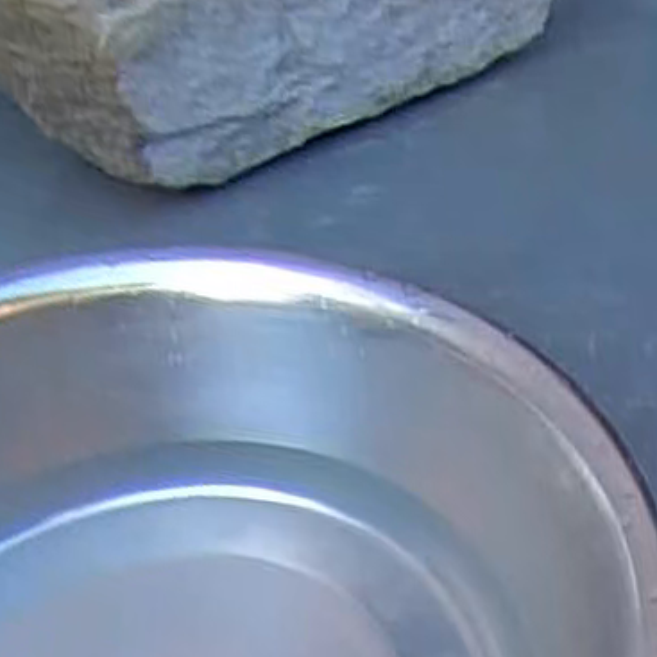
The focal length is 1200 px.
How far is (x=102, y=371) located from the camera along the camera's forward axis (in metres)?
0.612

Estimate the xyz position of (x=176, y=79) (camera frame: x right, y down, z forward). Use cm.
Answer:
(-9.5, -15.7, 77.4)

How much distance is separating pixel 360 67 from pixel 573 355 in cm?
28.3

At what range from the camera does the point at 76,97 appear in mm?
796

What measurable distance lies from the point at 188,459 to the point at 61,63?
0.296 meters

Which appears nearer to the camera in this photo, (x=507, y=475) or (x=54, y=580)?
(x=507, y=475)

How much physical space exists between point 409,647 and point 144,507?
161 mm

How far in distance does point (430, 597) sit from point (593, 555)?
0.101 meters

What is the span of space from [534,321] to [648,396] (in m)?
0.095

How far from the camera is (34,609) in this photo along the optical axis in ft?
1.914

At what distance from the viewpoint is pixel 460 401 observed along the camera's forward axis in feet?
1.847

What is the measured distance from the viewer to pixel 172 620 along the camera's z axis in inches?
22.70

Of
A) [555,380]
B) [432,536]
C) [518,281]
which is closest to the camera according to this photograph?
[555,380]

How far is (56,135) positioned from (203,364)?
0.317 m

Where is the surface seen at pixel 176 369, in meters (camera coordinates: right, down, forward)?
(-0.077, 0.021, 0.615)

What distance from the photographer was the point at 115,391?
0.616 meters

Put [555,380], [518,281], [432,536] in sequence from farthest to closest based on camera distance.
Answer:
[518,281], [432,536], [555,380]

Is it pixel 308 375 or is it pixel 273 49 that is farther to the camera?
pixel 273 49

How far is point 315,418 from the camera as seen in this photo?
0.608 m

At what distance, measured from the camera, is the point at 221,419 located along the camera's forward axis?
619mm

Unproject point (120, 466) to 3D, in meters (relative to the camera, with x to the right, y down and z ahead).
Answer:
(-0.106, 0.071, 0.621)

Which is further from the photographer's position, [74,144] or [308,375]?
[74,144]

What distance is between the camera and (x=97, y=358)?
0.609 meters
